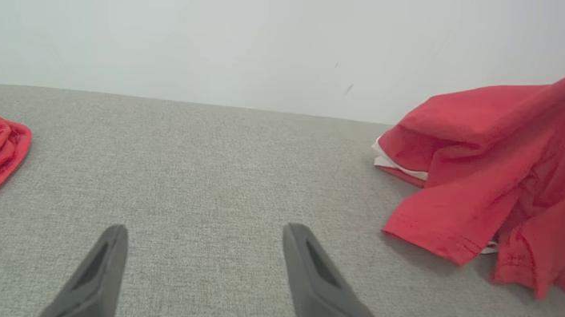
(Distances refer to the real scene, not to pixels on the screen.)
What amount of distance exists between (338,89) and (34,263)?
1.981ft

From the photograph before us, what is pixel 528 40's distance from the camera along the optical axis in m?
0.761

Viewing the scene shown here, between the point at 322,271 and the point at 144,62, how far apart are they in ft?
2.029

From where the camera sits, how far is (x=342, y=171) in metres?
0.380

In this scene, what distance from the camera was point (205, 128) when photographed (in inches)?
16.25

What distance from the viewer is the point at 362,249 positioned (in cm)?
28.3

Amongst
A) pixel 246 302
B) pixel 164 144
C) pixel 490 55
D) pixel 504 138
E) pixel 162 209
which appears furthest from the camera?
pixel 490 55

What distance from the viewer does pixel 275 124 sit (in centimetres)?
46.5

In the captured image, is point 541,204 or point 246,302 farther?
point 541,204

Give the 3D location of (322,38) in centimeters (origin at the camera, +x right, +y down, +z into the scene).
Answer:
(6.0, -19.0, 68.6)

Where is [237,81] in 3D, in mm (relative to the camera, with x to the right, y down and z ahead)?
(-78, -129, 683)

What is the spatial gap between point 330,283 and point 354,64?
66.1cm

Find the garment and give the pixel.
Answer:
(552, 176)

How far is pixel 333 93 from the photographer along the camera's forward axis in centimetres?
72.7

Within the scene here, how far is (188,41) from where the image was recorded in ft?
2.094

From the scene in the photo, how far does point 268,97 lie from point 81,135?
406 mm

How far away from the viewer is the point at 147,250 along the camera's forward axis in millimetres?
232

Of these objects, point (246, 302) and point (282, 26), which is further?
point (282, 26)
